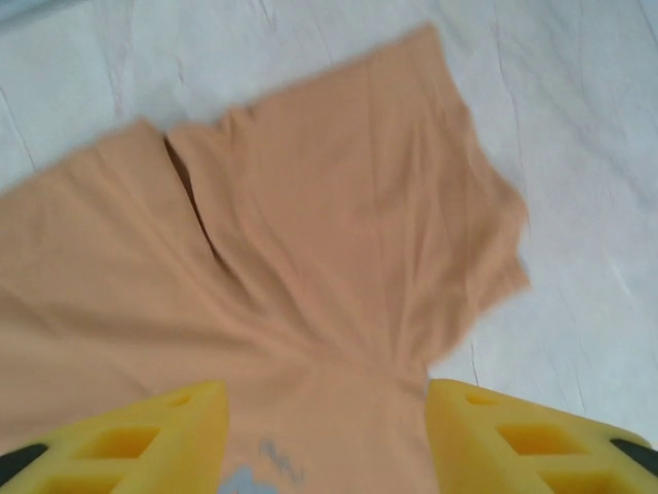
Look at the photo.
[request] Work out how far the point at (157, 87) is from the camera's viewpoint. Round it. Spell it out.
[reply] Eighteen centimetres.
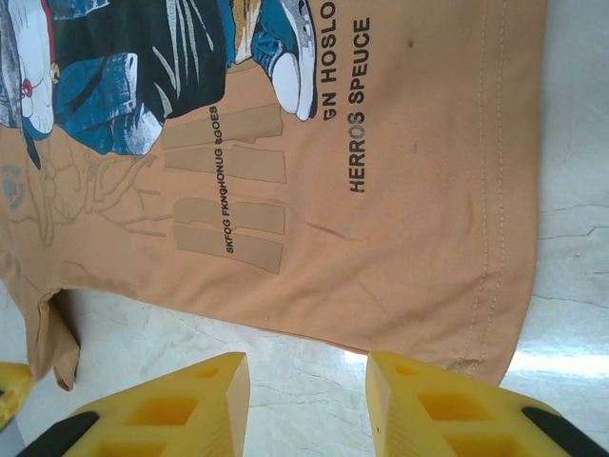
[request] Work out how far the point at (23, 254) is from the camera's viewpoint. Round it. Spell it out.
[reply] Forty-two centimetres.
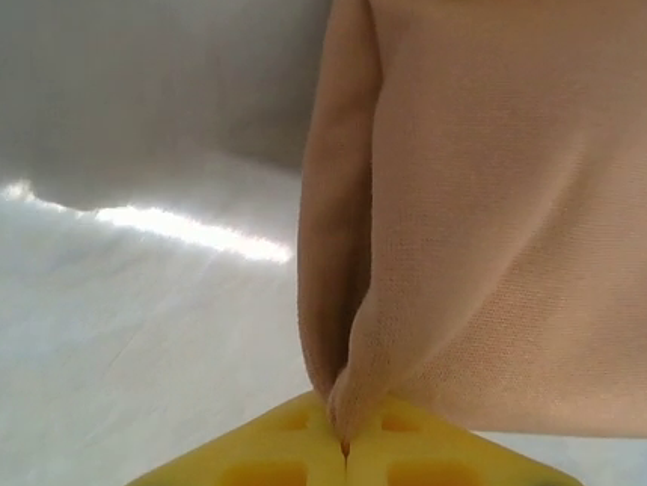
[request] Work out how far the point at (168, 216) is from the camera's viewpoint. Round it. Spell it out.
[reply] Eleven centimetres.
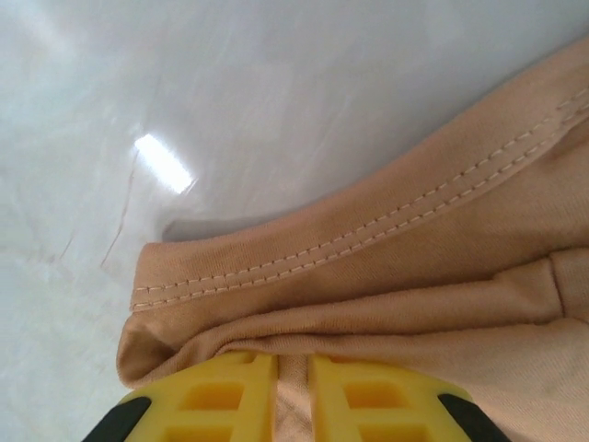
[request] Work out how far the point at (28, 277) is from the camera's viewpoint. Round it. Spell it out.
[reply] Nine centimetres.
